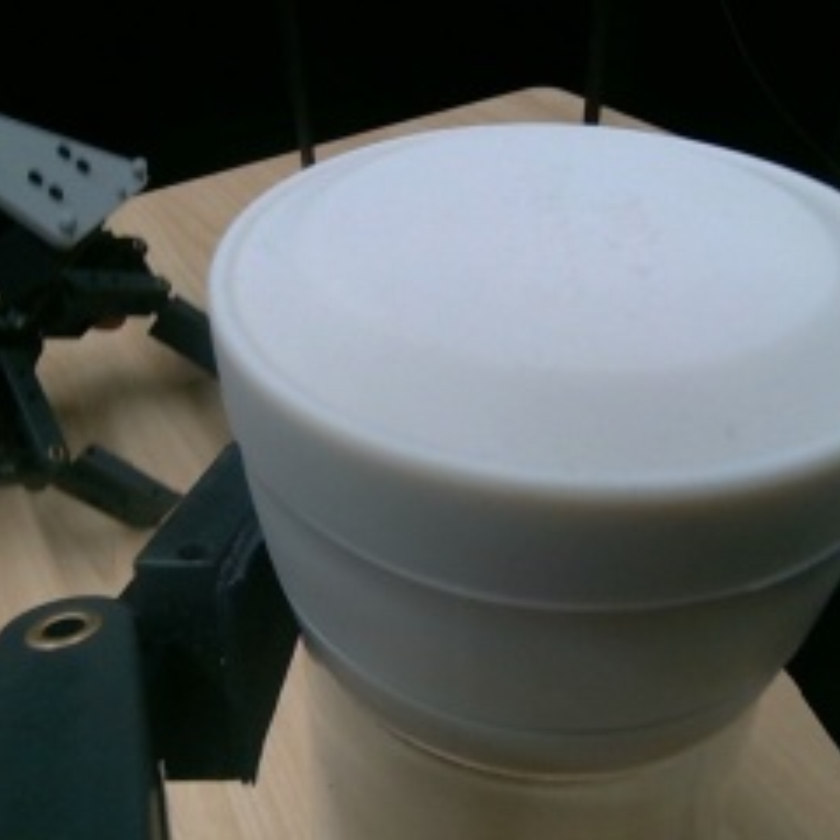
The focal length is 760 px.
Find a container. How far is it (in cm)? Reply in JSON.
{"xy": [579, 400], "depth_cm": 5.4}
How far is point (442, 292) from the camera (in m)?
0.063
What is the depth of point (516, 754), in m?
0.068
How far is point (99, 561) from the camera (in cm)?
29.5
